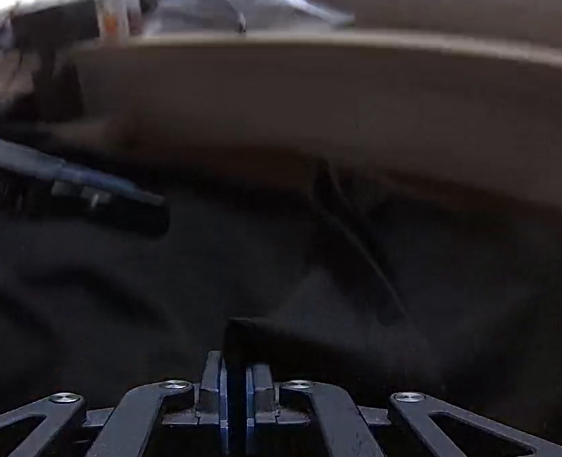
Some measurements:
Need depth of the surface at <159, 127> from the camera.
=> About 52.9 cm.
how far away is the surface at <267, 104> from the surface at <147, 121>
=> About 15.5 cm.
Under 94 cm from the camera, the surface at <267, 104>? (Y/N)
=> Y.
